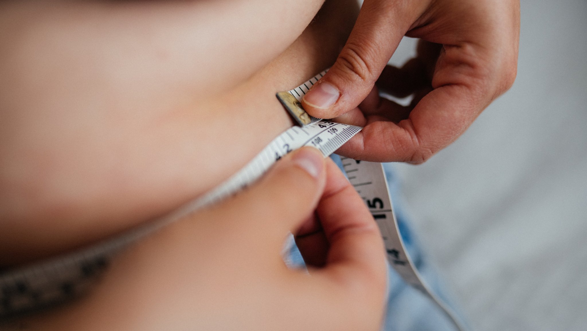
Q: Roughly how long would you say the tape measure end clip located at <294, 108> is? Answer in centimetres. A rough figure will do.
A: It comes to about 2 centimetres.
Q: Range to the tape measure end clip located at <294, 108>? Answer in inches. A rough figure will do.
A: Roughly 7 inches.
